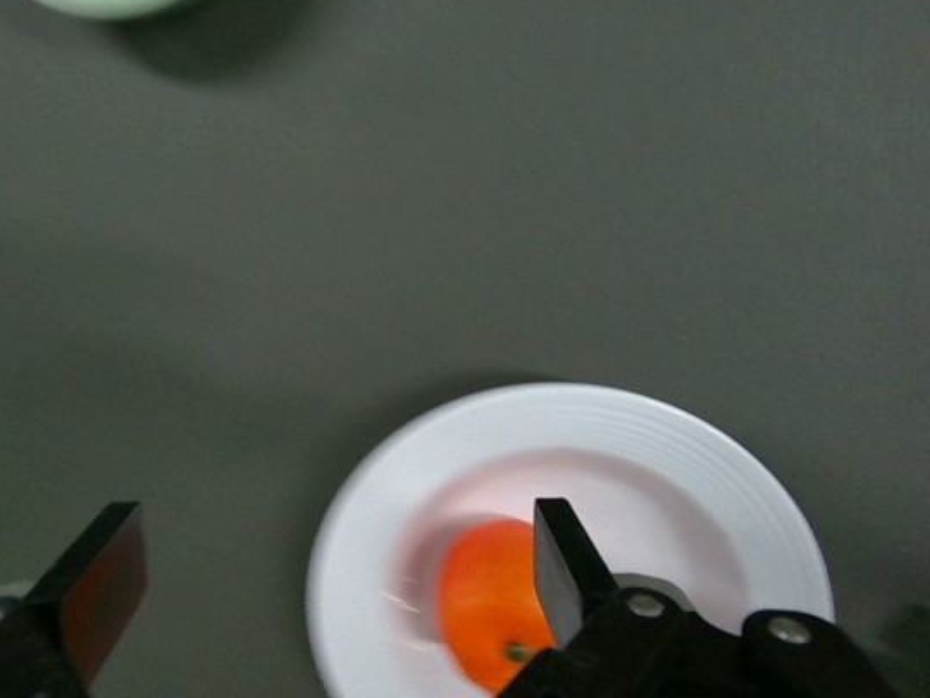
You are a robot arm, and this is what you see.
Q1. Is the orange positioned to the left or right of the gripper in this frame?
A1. right

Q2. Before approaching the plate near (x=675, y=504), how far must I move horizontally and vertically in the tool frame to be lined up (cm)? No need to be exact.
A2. 14 right, then 4 down

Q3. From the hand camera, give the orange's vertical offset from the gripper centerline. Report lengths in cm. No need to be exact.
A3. 8 down

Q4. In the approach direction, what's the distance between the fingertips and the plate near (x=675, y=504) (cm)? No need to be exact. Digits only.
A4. 12

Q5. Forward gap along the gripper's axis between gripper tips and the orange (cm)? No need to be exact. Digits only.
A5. 10

